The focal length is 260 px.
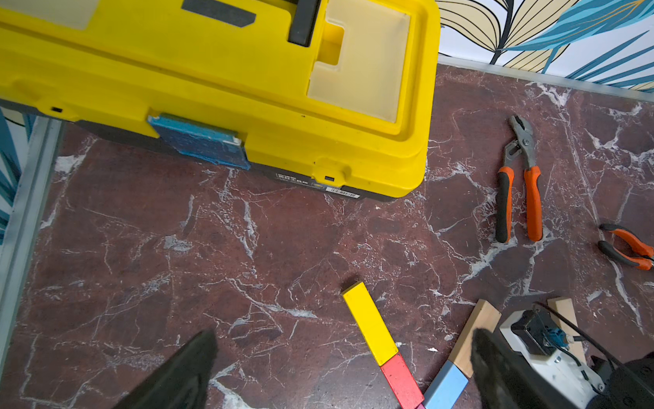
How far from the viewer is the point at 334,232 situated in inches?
13.94

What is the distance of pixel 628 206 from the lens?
1.410 ft

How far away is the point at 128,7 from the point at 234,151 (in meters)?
0.108

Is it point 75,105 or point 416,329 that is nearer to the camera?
point 75,105

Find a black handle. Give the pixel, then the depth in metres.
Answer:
(305, 16), 0.196 metres

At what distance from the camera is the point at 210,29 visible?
0.183 m

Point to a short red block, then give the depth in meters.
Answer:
(401, 382), 0.323 meters

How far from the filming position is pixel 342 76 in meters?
0.193

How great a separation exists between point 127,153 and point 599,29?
701 millimetres

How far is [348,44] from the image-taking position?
0.197m

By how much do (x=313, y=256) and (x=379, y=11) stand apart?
260mm

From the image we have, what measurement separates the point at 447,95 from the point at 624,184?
1.187 feet

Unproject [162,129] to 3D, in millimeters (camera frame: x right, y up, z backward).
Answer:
(-118, 51, -195)

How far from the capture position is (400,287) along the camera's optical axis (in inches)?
13.98

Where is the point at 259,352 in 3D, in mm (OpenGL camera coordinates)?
(-78, -161, -321)

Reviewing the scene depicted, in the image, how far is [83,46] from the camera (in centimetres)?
17.3

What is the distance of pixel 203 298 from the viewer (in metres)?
0.322

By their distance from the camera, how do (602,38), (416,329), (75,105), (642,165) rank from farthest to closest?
(642,165)
(602,38)
(416,329)
(75,105)

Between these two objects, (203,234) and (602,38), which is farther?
(602,38)
